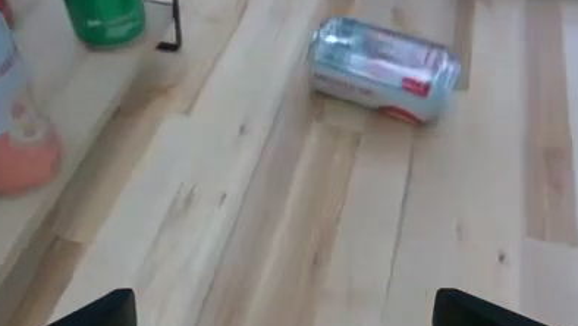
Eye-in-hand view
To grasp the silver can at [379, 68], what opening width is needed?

About 2.5in

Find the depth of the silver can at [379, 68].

About 15.5in

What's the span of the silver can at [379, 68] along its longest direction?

About 4.9in

